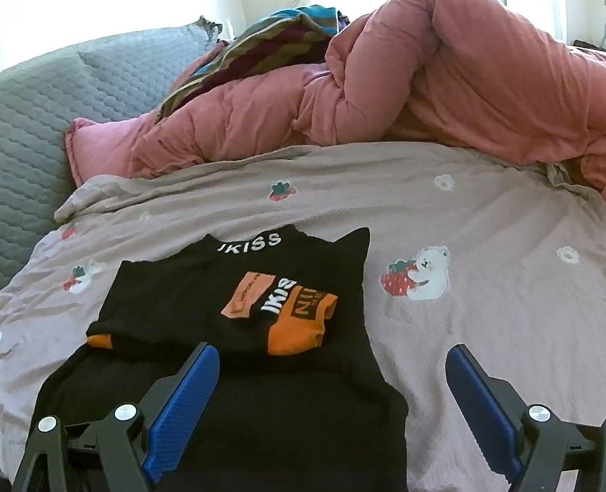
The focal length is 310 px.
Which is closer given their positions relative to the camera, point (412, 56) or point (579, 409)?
point (579, 409)

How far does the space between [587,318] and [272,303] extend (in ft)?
1.138

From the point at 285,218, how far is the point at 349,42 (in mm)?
404

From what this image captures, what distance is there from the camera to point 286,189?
55.7 centimetres

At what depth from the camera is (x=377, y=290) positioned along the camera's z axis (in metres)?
0.338

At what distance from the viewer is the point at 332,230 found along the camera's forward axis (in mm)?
436

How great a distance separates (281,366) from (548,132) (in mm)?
532

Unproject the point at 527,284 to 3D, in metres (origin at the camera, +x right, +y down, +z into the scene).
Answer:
(0.249, 0.040, 0.281)

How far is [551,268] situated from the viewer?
0.287 metres

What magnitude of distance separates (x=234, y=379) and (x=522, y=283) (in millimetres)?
321

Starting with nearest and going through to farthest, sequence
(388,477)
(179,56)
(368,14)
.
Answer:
(388,477)
(368,14)
(179,56)

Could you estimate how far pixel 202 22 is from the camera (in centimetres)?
152.3

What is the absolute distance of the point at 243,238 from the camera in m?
0.470

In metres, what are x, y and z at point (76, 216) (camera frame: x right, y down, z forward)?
(-0.629, -0.090, 0.695)

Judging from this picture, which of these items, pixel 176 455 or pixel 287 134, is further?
pixel 287 134

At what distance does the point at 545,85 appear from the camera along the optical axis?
0.305m

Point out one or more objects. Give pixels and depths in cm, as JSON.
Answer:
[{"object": "pink duvet", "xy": [487, 82], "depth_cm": 38.9}, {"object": "orange-cuffed sleeves", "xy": [300, 320], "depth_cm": 29.8}]

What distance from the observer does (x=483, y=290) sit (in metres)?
0.296
